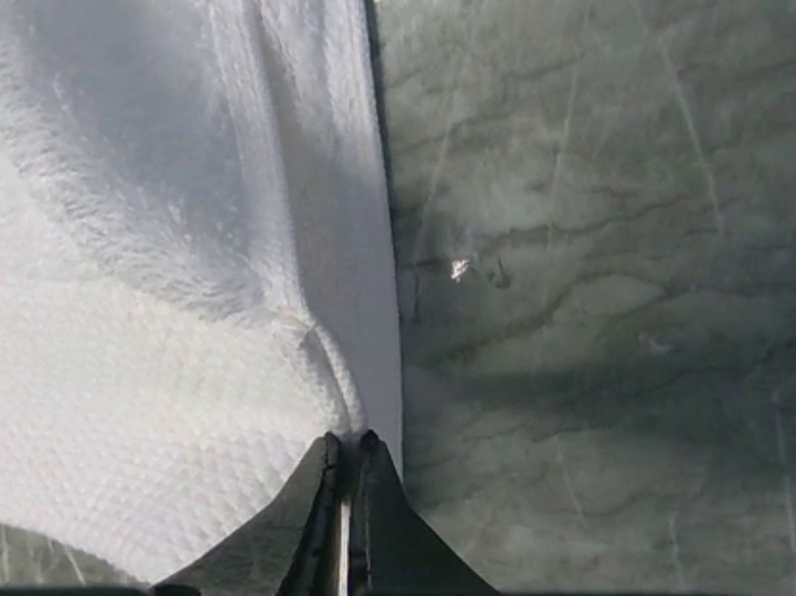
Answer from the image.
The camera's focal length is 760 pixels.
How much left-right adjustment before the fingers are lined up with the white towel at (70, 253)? left: 6.8 centimetres
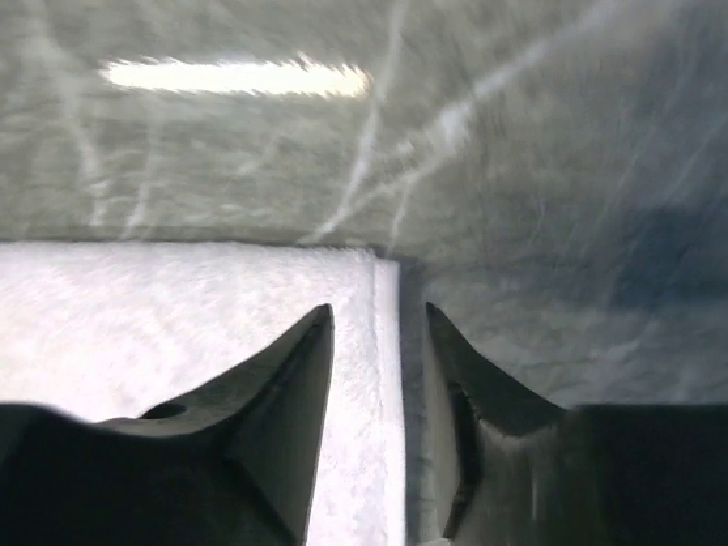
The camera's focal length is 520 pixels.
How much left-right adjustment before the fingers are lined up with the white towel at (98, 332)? left: 11.8 centimetres
